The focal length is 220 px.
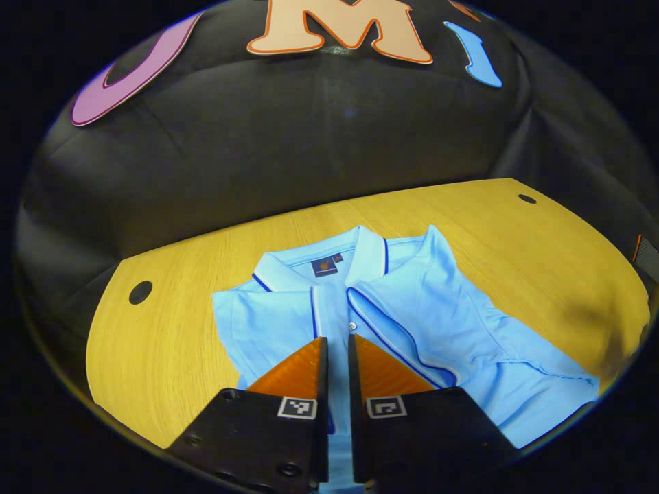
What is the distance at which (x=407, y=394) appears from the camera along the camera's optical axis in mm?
64

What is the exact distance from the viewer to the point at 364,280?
21.5 centimetres

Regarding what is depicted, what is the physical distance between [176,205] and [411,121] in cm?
44.8

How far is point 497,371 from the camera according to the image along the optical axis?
0.11 metres

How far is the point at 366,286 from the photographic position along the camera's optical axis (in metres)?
0.20

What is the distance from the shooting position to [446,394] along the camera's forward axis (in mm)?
60

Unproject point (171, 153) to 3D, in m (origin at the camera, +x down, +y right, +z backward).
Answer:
(-0.166, -0.246, -0.245)

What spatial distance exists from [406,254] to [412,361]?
0.14m

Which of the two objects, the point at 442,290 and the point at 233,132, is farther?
the point at 233,132

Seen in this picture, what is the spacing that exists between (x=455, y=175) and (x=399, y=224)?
0.27 meters

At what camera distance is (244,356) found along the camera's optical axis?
15.7 centimetres

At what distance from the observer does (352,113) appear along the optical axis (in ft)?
0.96

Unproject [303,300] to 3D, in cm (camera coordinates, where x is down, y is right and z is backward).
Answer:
(5.8, -2.5, -20.2)

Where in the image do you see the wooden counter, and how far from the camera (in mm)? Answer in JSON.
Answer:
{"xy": [175, 357], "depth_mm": 158}

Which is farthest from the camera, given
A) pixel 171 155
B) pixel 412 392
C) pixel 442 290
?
pixel 171 155

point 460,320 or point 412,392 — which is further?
point 460,320

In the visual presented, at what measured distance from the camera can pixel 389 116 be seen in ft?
1.01
